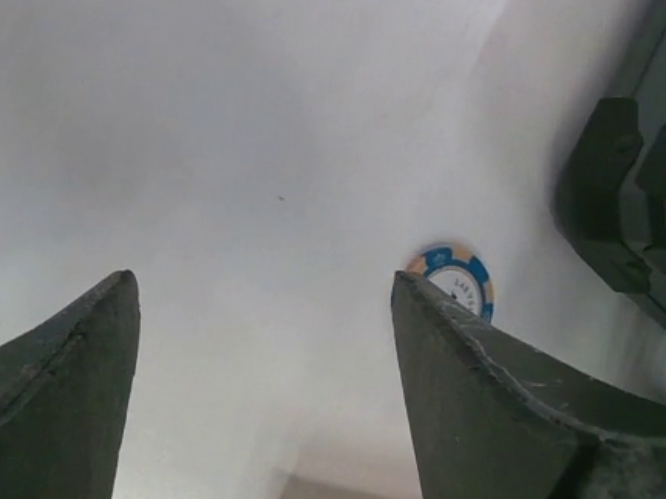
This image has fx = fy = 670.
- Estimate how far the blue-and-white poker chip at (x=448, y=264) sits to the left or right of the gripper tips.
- 59 mm to the right, approximately.
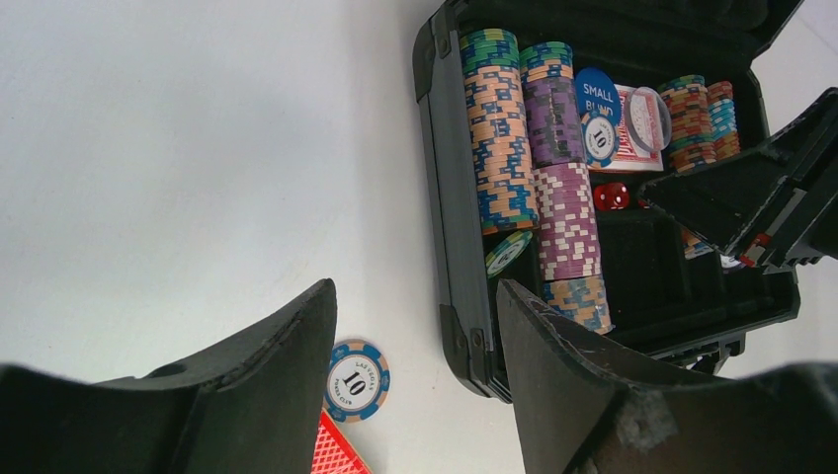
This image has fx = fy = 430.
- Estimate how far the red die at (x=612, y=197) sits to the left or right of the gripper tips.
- 137 mm to the right, approximately.
